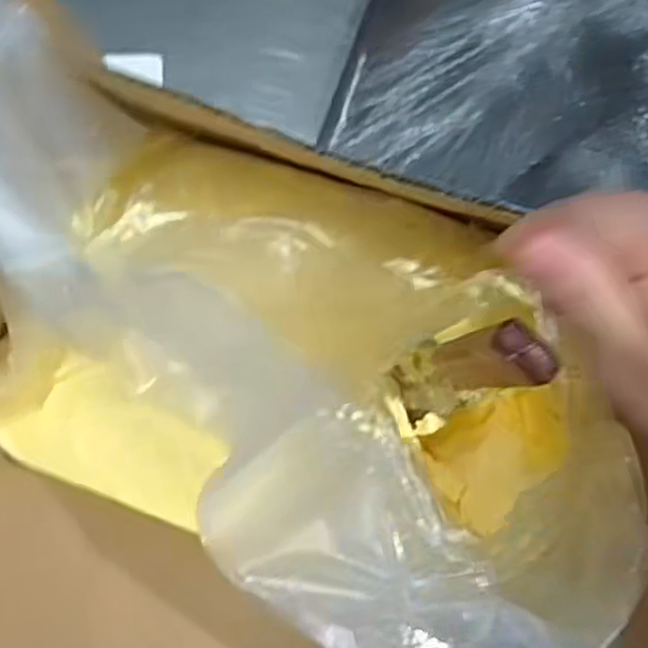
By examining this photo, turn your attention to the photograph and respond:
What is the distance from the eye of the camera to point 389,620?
0.33m

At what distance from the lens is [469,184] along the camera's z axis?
0.65 meters

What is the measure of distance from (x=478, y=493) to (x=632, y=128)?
1.238ft

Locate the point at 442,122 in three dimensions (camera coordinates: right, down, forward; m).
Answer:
(0.107, -0.183, 0.667)

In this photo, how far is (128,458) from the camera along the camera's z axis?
0.48m

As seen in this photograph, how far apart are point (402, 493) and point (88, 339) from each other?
157 mm

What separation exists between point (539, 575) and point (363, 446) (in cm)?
10.7

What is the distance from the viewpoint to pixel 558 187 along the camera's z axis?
647mm

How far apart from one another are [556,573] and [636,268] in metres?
0.18

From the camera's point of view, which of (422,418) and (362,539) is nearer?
(362,539)

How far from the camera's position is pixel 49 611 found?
1.330 feet

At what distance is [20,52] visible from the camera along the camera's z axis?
396mm

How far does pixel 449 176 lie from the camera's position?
2.138 ft

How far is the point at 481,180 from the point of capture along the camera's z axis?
2.133 feet

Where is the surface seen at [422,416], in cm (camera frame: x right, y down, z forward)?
(6.6, 6.1, 50.9)

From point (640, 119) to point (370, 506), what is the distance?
0.49 m

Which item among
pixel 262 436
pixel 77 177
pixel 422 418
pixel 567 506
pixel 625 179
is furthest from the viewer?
pixel 625 179

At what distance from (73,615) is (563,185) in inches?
19.63

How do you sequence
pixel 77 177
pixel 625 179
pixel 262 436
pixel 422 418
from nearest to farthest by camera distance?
pixel 262 436 < pixel 77 177 < pixel 422 418 < pixel 625 179

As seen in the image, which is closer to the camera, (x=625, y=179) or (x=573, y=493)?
(x=573, y=493)

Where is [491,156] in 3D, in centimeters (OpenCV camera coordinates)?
(14.9, -14.9, 65.7)

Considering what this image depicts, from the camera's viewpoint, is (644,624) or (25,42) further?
(25,42)

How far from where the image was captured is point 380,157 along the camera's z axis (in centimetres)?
65.9
